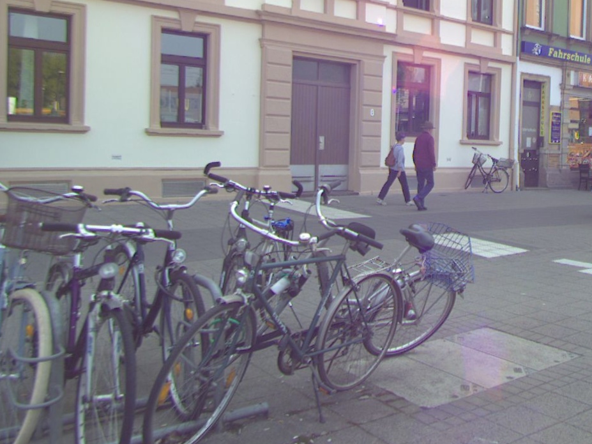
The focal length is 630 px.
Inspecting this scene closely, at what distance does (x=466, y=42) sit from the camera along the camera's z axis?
1691 centimetres

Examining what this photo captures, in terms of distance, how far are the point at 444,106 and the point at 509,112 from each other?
8.99 feet

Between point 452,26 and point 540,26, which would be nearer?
point 452,26

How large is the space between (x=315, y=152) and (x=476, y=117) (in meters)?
5.82

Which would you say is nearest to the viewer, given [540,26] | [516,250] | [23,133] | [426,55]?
[516,250]

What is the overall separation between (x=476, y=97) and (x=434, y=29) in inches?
107

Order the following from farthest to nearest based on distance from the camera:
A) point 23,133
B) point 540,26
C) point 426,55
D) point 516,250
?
point 540,26 > point 426,55 > point 23,133 > point 516,250

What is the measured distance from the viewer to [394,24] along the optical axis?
51.1 feet

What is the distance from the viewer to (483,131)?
59.2 ft

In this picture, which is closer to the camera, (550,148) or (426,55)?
(426,55)

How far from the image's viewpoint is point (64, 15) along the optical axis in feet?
39.4

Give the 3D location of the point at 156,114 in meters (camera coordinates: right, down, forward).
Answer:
(-2.65, -2.05, 12.88)

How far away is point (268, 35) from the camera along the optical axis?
1368cm

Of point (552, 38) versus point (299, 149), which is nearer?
point (299, 149)

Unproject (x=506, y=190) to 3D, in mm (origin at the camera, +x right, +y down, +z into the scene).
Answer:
(6044, -835, 17545)

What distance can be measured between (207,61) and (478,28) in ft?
27.0

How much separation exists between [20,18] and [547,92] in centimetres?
1465

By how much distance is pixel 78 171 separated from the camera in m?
12.2

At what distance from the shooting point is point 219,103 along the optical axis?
13498 mm

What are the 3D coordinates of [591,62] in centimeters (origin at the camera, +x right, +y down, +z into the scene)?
(981, -509, 1957)

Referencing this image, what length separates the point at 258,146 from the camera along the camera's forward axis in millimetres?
14086

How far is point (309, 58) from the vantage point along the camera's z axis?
48.0 feet

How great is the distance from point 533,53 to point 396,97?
18.1 feet
